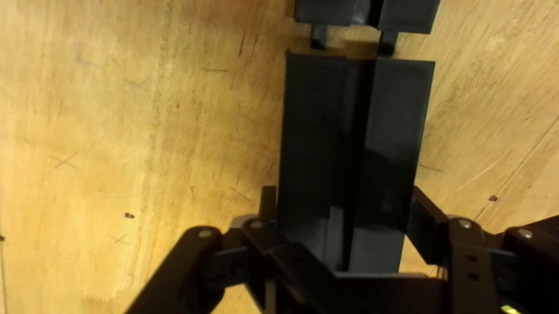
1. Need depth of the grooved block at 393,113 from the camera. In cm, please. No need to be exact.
14 cm
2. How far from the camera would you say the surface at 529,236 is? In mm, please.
113 mm
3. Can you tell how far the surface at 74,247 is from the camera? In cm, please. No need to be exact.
22 cm
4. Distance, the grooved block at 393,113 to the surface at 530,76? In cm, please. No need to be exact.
10 cm
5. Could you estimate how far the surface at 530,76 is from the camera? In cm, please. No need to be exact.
18 cm
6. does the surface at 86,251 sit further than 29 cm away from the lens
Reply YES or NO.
NO
